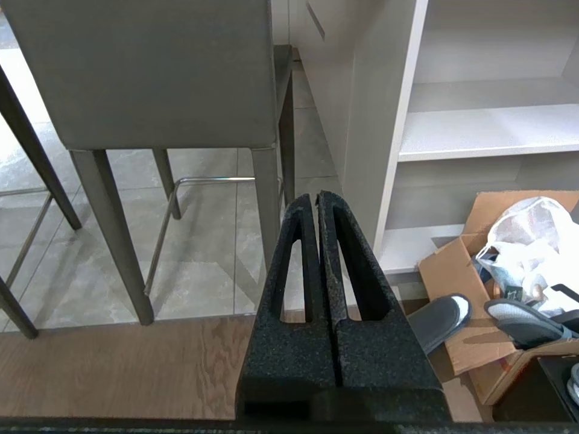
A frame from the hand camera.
Input: What is the range offset of the spot at pixel (455, 242) behind the spot at pixel (53, 21)?
Output: Around 14 inches.
Input: How long would a straight line from the spot at pixel (14, 273) to the spot at pixel (53, 21) be?
Output: Around 31 inches.
Input: Given the spot at pixel (131, 191) and the spot at pixel (462, 308), return the one closer to the camera.
Output: The spot at pixel (462, 308).
Input: Estimate how far the spot at pixel (455, 242) lies from the spot at pixel (500, 180) in the physical scene.
Output: Around 17 inches.
Input: How far away does the spot at pixel (500, 180) sit from the point where this was shot?
Output: Around 45 inches.
